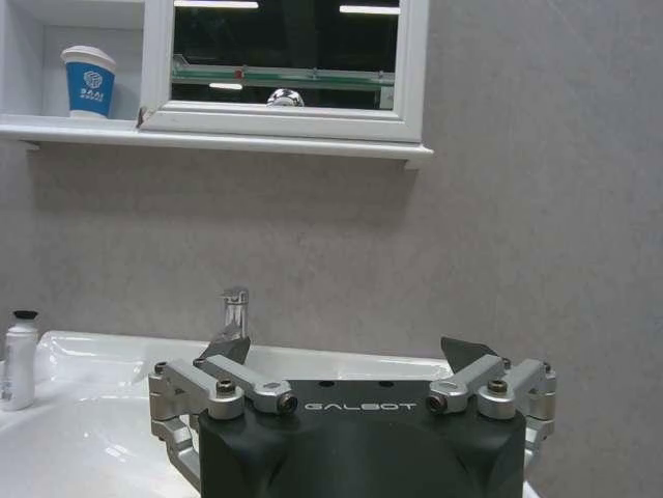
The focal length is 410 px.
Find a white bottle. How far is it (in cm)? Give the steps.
Position in the image: (22, 336)
Opposite edges: (16, 409), (23, 311)
Span in the image = sqrt((23 - 16)^2 + (409 - 311)^2) = 98 px
Physical span: about 14.8 cm
Distance = focal length * physical span / span in the image = 410 * 14.8 / 98 = 61.9 cm
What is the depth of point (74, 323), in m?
0.829
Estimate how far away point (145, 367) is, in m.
0.776
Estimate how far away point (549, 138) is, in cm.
77.0
